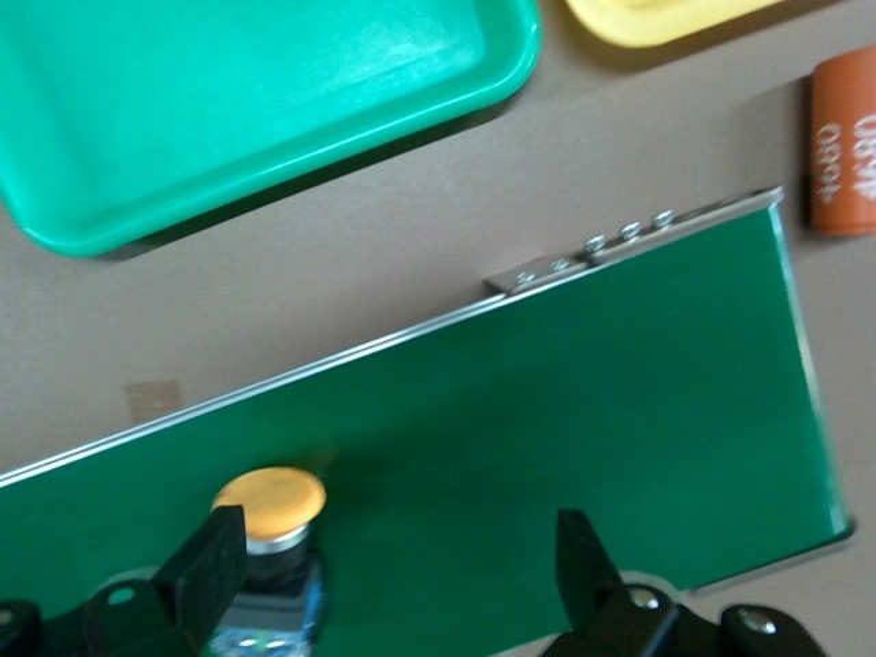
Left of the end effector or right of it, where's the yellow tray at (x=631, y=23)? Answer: Right
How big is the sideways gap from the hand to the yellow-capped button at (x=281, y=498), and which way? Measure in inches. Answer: Left 1.9 in
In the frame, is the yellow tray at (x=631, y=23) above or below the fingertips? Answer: Above
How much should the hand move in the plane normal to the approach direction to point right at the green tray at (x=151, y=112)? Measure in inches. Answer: Left 5.1 in, up 6.1 in
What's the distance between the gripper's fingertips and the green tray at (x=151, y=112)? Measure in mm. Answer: 229 mm
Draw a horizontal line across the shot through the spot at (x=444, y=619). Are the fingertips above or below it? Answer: Above
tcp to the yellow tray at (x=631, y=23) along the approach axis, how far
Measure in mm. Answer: 84 mm
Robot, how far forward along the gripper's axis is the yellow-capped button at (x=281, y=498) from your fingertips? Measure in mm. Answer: 32 mm
